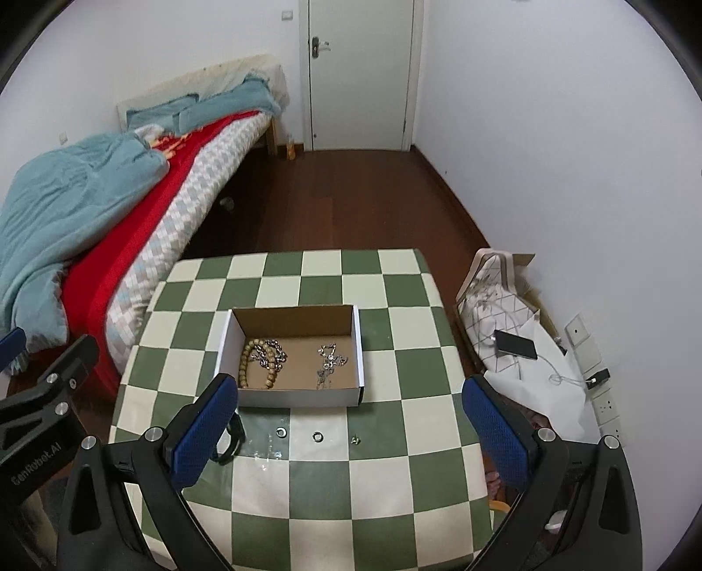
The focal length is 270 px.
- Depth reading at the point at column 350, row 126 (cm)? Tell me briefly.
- Estimated at 192.7 cm.
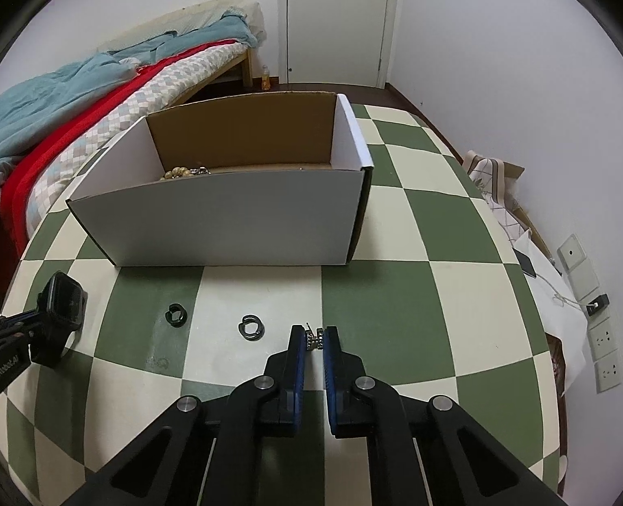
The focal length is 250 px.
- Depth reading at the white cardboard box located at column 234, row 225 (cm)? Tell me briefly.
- Estimated at 12.4 cm.
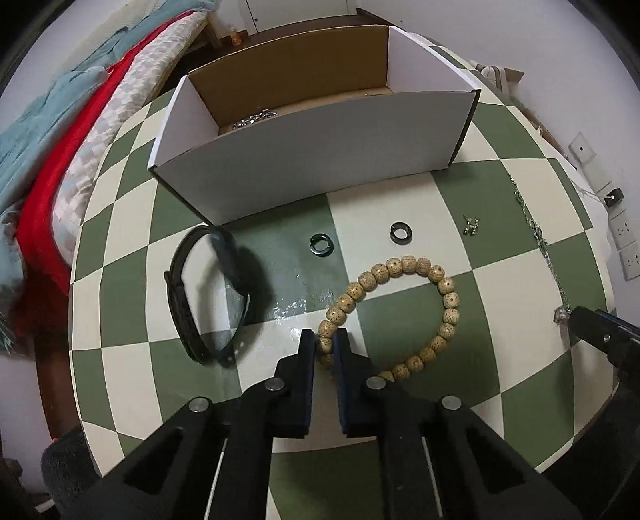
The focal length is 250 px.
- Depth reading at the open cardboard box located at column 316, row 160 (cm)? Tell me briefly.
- Estimated at 12.3 cm.
